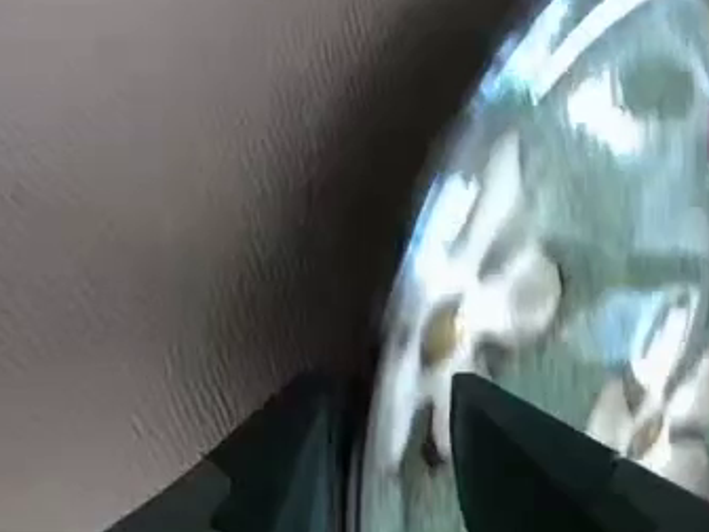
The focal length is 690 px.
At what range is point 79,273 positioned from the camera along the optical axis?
10.2 centimetres

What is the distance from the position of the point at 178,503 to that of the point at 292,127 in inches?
2.96

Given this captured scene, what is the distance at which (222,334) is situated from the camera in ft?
0.399

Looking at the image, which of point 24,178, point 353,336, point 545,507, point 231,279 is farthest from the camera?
point 353,336

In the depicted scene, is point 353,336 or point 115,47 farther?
point 353,336

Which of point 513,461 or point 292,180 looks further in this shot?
point 292,180

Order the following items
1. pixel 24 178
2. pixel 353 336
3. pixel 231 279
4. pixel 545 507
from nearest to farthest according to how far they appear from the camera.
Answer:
pixel 545 507 < pixel 24 178 < pixel 231 279 < pixel 353 336

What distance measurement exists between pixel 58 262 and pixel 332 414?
1.81 inches

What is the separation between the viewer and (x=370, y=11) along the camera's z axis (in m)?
0.127

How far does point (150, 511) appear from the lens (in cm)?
6.1

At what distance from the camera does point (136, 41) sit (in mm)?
100

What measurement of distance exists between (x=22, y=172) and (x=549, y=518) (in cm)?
8.0

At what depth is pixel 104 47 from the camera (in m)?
0.097

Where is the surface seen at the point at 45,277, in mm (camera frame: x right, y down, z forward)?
(-45, 2, 99)

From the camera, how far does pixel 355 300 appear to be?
0.142 m

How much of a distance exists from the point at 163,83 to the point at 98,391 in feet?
0.162

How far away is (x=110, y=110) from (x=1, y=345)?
38 mm

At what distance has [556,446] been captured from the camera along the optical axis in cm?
7.8

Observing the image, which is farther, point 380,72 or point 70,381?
point 380,72

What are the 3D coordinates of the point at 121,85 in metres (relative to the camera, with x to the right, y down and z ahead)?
(-0.034, -0.026, 0.100)

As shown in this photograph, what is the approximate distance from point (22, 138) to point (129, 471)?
57 millimetres

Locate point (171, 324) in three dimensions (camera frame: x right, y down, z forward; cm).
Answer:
(-3.1, 1.0, 11.5)

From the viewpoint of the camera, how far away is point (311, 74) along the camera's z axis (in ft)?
0.398
